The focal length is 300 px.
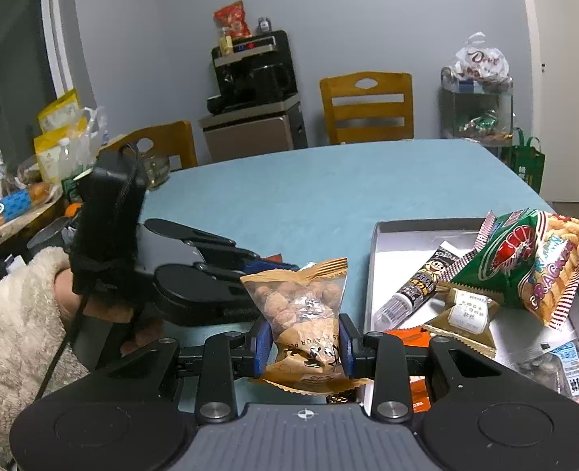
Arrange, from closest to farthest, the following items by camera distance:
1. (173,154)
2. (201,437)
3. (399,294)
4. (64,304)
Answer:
(201,437) → (64,304) → (399,294) → (173,154)

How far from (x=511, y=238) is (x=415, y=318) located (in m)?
0.104

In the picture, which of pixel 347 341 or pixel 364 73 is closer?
pixel 347 341

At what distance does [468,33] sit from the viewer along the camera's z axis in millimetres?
1046

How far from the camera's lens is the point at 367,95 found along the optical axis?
124.9cm

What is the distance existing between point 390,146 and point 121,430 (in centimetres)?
70.0

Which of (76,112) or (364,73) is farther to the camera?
(364,73)

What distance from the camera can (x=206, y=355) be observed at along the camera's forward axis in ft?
0.268

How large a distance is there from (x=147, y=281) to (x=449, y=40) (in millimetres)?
1595

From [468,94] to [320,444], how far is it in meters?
1.542

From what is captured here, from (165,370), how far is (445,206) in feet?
1.336

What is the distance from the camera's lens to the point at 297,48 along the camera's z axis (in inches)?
51.36

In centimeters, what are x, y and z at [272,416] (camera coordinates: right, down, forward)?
(-0.4, 3.7, 5.5)

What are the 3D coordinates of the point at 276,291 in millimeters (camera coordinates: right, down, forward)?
(-7, 28, 148)

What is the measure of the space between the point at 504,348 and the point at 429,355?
16.4 cm

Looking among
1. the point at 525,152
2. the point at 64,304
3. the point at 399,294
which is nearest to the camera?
the point at 64,304

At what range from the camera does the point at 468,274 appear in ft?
0.709

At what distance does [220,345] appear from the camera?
0.291ft

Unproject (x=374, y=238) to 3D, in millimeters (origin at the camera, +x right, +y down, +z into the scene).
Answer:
(84, 2, 294)

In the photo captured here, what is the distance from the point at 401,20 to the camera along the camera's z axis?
1.111 meters

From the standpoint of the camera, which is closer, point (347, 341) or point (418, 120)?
point (347, 341)

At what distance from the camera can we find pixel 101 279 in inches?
6.16

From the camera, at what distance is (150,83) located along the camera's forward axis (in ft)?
4.433
